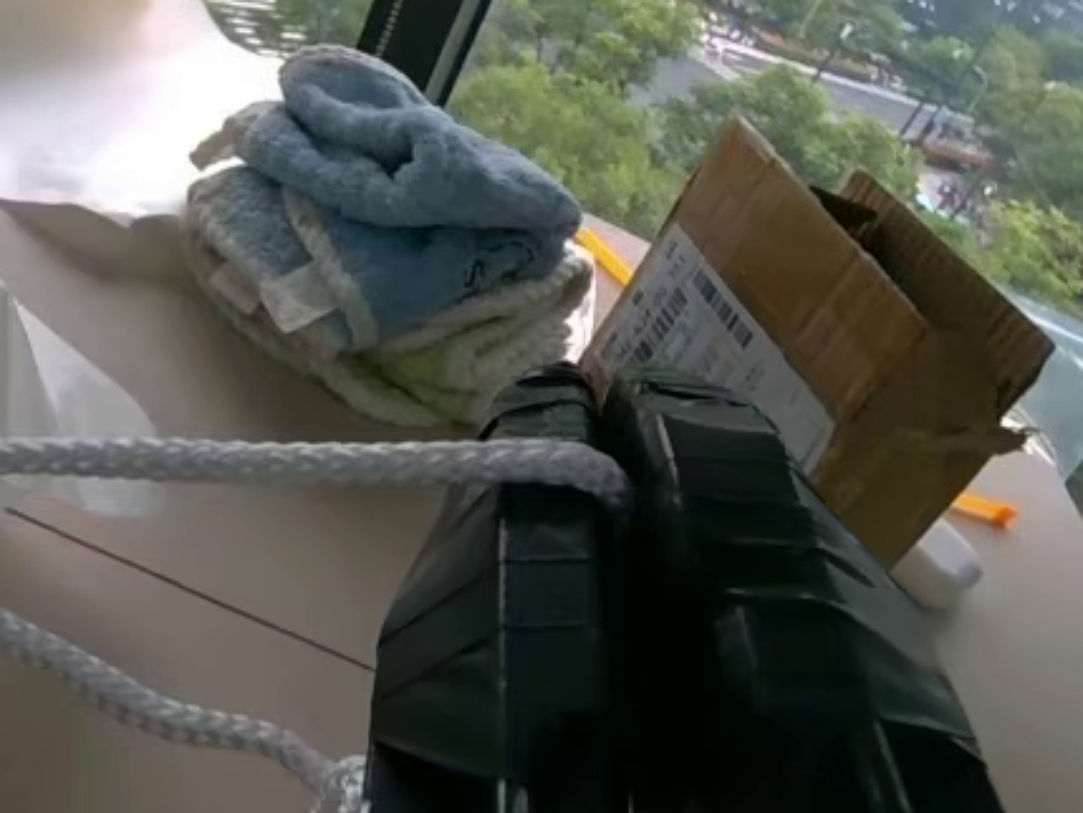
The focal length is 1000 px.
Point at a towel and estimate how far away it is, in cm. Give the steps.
Location: (369, 215)
Opposite edges: (269, 105), (461, 302)
Size in pixels = √((461 − 269)² + (302 − 105)²) = 275 px
Actual size ≈ 9.7 cm
Depth = focal length × actual size ÷ size in pixels = 1000 × 9.7 ÷ 275 = 35.3 cm
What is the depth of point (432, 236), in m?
0.34
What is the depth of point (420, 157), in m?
0.33
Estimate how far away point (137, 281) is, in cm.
33.7
